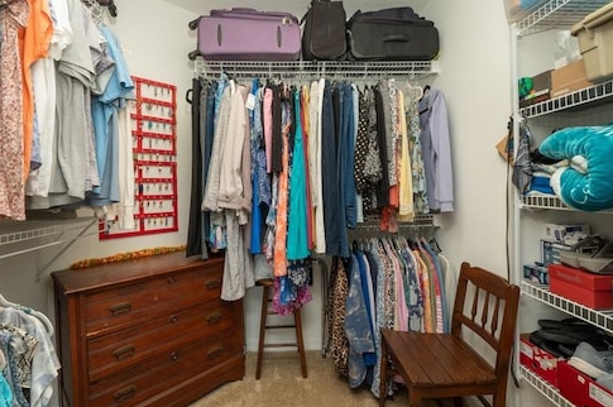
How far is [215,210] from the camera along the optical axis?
172 centimetres

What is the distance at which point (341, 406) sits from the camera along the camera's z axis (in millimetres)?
1842

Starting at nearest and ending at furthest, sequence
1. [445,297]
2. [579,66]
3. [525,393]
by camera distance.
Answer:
[579,66] < [525,393] < [445,297]

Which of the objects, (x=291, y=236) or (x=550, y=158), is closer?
(x=550, y=158)

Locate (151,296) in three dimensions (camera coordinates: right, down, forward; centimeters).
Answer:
(-77, 45, 157)

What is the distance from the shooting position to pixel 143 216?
6.52 ft

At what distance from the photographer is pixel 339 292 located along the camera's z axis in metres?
2.00

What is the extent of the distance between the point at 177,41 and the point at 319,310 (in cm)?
216

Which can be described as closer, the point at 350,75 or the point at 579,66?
the point at 579,66

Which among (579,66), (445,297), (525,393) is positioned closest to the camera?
(579,66)

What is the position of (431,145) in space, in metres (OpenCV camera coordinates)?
(0.72, -0.34, 1.93)

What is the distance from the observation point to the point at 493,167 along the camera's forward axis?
161cm

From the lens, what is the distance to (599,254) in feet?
3.70

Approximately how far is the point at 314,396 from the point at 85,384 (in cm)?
117

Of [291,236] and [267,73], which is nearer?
[291,236]

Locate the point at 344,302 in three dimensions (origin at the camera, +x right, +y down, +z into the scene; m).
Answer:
(0.21, 0.58, 1.99)

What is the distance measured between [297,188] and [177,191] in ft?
3.03

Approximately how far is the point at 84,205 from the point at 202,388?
1.20 metres

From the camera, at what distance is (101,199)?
128 centimetres

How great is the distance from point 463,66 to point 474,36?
162 mm

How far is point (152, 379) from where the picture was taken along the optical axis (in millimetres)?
1616

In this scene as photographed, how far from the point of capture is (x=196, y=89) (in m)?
1.79

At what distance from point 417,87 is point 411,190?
2.16ft
